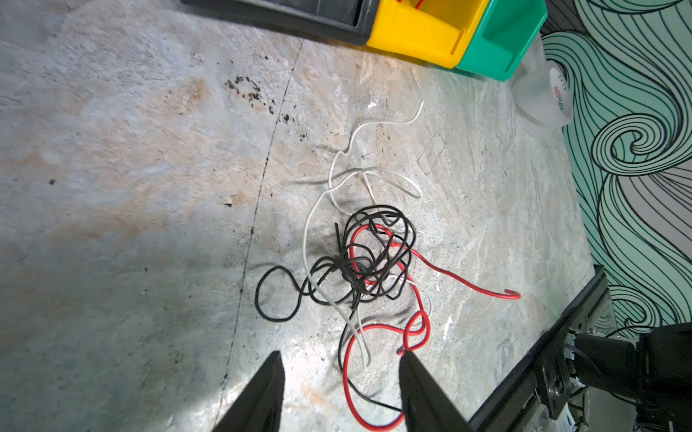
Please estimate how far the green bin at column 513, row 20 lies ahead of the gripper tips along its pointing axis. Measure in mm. 299 mm or so.
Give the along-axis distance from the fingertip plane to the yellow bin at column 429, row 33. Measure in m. 0.19 m from the fingertips.
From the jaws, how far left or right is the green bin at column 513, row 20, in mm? Around 212 mm right.
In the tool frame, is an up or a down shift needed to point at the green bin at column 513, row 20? For pointing at the green bin at column 513, row 20, the required vertical shift in the gripper frame is up.
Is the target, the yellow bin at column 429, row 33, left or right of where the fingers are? right
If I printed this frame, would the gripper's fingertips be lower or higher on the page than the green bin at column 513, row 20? The gripper's fingertips are lower in the frame.
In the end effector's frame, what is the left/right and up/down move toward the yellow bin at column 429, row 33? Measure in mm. Move the gripper 79 mm right and 130 mm up.
